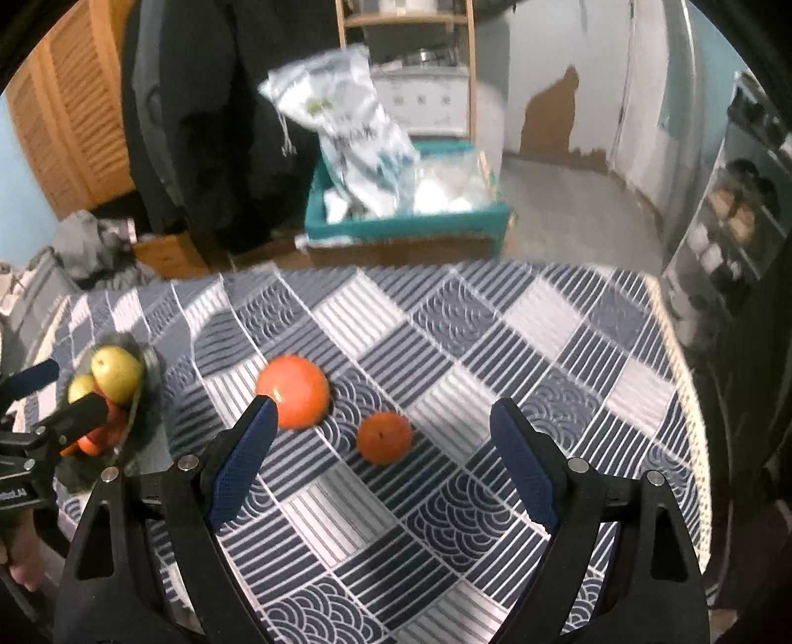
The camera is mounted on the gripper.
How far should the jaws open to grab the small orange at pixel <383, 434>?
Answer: 2in
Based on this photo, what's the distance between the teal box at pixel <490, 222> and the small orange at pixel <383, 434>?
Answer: 16in
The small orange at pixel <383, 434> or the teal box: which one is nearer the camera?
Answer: the small orange
